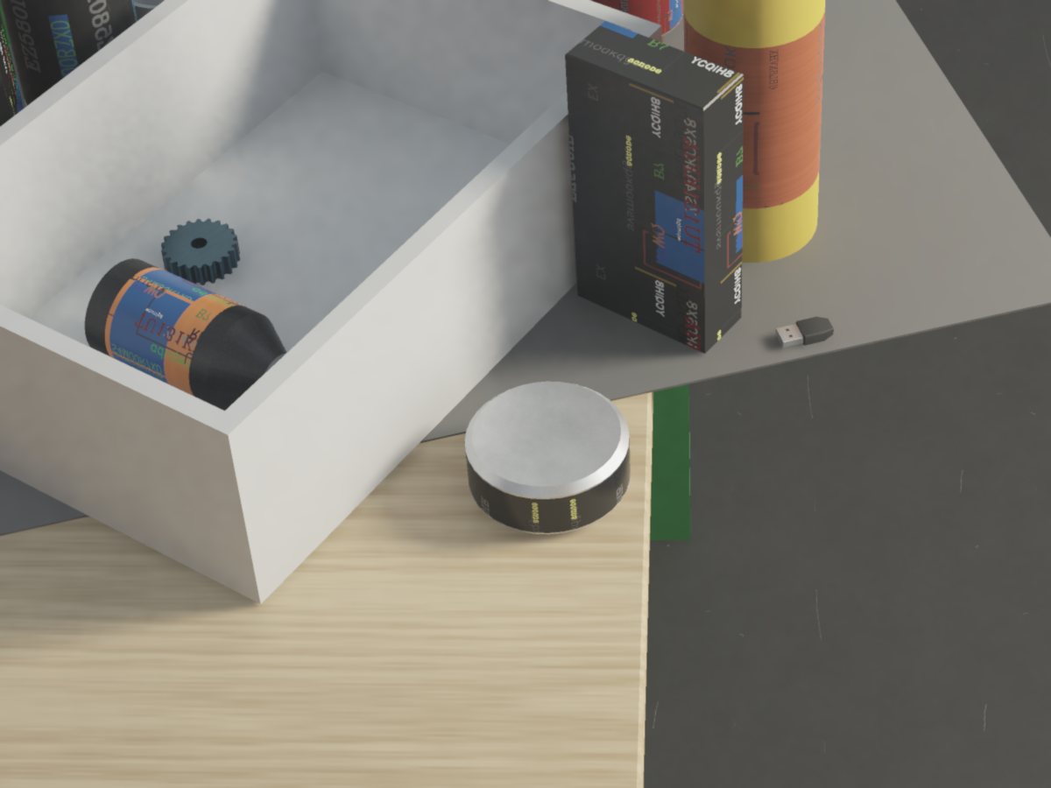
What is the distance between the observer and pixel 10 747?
118.9 centimetres

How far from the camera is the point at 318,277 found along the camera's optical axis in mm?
1419

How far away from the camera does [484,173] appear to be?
1.293 metres

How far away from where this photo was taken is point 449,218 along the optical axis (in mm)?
1268

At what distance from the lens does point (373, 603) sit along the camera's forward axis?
1.243 m

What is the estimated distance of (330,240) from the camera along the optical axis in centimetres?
144.3

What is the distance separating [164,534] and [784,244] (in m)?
0.395

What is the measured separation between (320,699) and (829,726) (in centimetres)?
107.8

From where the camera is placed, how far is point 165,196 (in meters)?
1.474

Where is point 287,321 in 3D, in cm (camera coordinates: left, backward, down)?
(13.4, -139.3, -4.1)

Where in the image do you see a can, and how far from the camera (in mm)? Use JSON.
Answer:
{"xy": [547, 457], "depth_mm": 1261}

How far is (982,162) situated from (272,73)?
1.422ft

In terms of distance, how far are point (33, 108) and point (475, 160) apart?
274 mm

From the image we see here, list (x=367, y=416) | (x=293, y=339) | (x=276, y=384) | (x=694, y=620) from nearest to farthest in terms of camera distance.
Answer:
(x=276, y=384) → (x=367, y=416) → (x=293, y=339) → (x=694, y=620)

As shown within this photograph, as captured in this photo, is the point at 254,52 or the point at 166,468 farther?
the point at 254,52

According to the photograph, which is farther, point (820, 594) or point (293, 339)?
point (820, 594)

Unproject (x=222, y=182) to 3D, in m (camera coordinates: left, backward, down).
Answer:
(0.182, -1.487, -0.127)

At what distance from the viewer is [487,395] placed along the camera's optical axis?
1345 mm

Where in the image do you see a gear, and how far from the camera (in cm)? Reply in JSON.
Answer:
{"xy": [201, 251], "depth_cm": 142.1}
